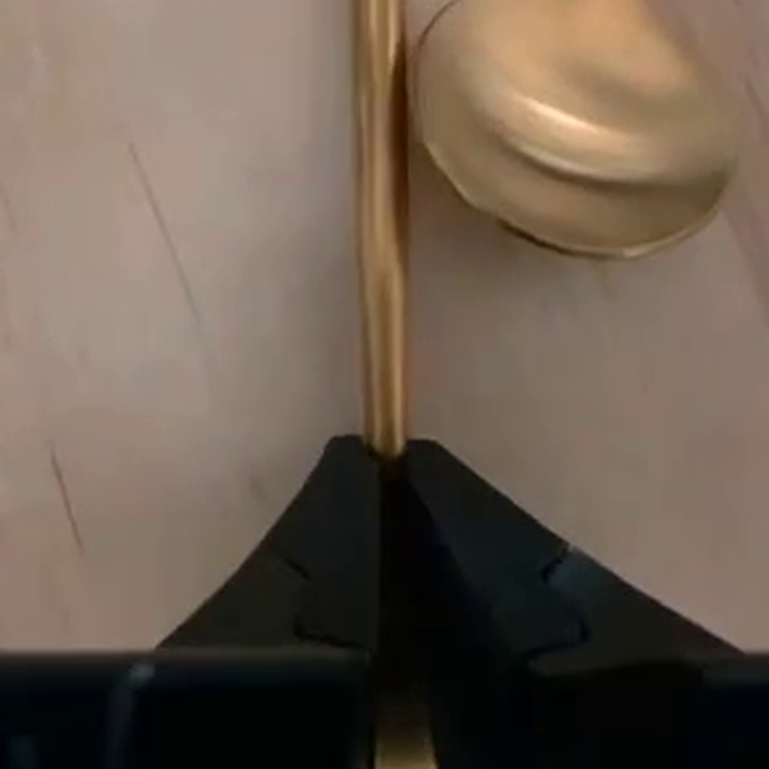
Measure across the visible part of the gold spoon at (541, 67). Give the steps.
Real size: about 3.2 cm
Opposite edges: (416, 87), (679, 46)
Size in pixels = sqrt((679 - 416)^2 + (87 - 46)^2) = 266 px
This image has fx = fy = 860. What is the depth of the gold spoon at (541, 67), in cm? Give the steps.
Distance = focal length * real size / size in pixels = 860 * 3.2 / 266 = 10.3 cm
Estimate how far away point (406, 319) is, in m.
0.11
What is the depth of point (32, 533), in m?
0.11
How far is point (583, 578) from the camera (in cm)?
7.0
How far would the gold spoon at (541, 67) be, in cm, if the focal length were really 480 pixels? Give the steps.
Distance = focal length * real size / size in pixels = 480 * 3.2 / 266 = 5.8 cm
